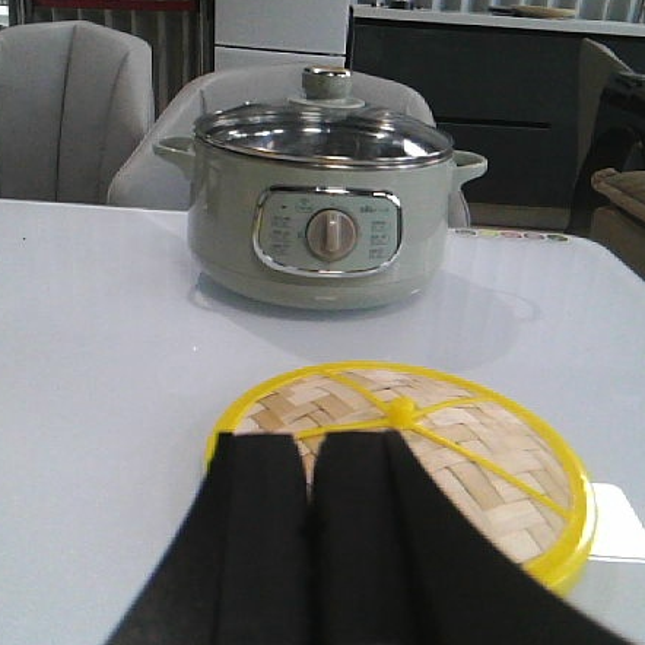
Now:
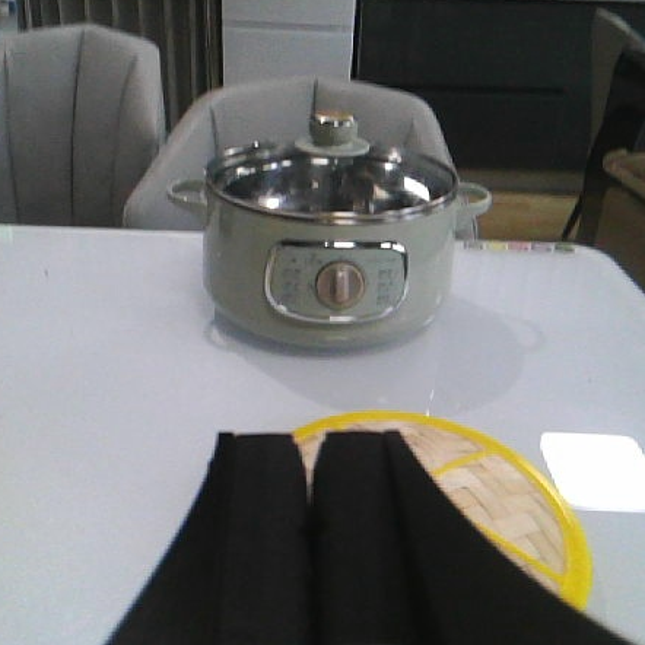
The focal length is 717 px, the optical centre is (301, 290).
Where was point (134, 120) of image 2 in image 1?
[123, 116]
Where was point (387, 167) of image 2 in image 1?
[381, 130]
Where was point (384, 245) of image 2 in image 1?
[378, 194]
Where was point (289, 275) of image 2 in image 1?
[278, 223]
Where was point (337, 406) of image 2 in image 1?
[327, 360]
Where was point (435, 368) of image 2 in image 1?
[428, 332]
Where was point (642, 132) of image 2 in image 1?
[630, 157]
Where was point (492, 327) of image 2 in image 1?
[486, 299]
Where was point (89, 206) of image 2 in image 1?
hidden
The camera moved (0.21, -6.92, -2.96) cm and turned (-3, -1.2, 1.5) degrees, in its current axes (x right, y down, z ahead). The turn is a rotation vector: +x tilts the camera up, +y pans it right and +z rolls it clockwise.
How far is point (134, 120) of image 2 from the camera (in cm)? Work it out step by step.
Same point in image 1: (123, 116)
Lens distortion: small
Corrected for the turn = (123, 116) rotated by (3, 1.2, -1.5) degrees = (131, 81)
Shift in y = 81 − 120 = -39 px
Pixels from centre = 81 − 290 = -209 px
Depth = (focal length × move down − pixels from centre × move ahead) / shift = (717 × (-6.92) − (-209) × (-2.96)) / (-39) = (-4961.64 − 618.64) / (-39) = -5580.28 / (-39) = 143.1 cm
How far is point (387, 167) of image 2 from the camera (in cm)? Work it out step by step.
Same point in image 1: (381, 130)
Lens distortion: small
Corrected for the turn = (381, 130) rotated by (3, 1.2, -1.5) degrees = (393, 87)
Shift in y = 87 − 167 = -80 px
Pixels from centre = 87 − 290 = -203 px
Depth = (focal length × move down − pixels from centre × move ahead) / shift = (717 × (-6.92) − (-203) × (-2.96)) / (-80) = (-4961.64 − 600.88) / (-80) = -5562.52 / (-80) = 69.5 cm
